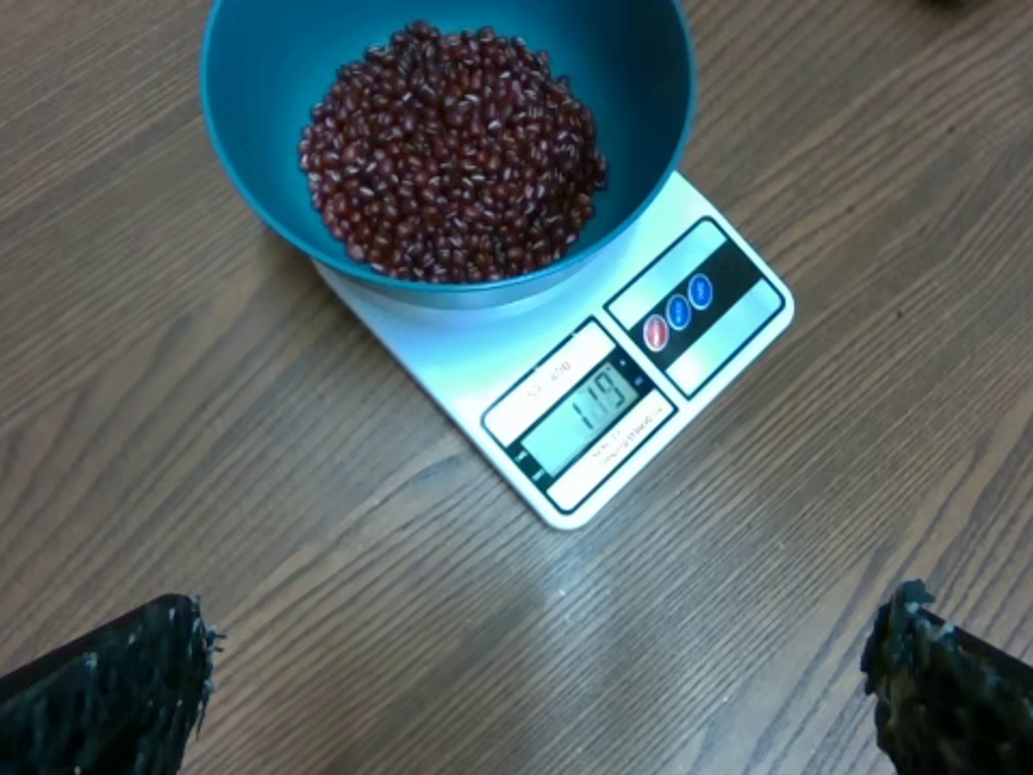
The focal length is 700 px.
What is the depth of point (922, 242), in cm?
34.6
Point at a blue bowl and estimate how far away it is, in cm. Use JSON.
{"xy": [280, 41], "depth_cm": 26.5}
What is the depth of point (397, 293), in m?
0.23
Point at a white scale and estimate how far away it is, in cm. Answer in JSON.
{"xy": [573, 375], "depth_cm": 29.7}
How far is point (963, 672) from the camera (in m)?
0.08
